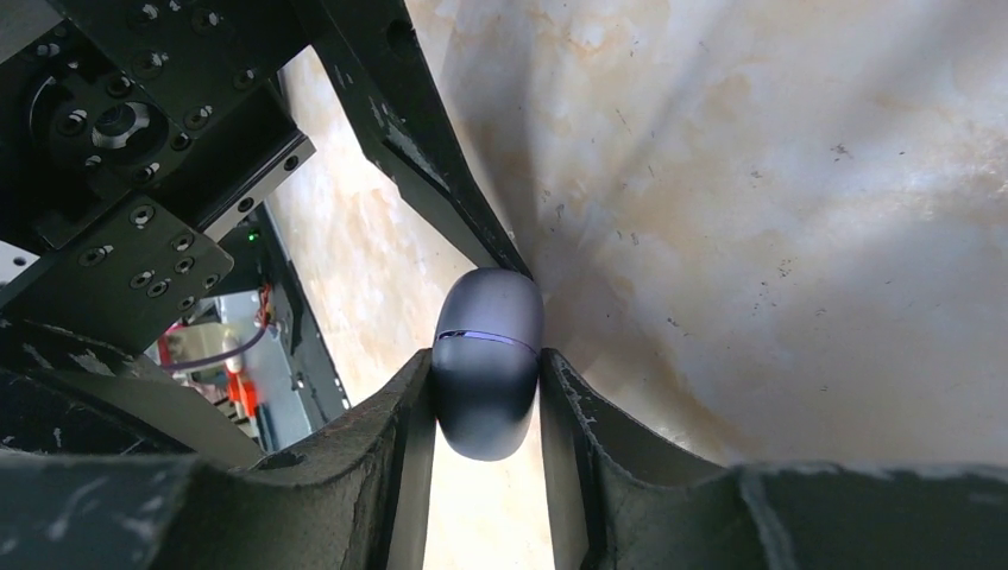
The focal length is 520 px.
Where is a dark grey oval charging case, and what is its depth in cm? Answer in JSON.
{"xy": [485, 368], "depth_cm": 11.7}
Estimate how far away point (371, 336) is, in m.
0.305
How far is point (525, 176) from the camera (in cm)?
15.9
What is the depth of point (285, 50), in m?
0.131
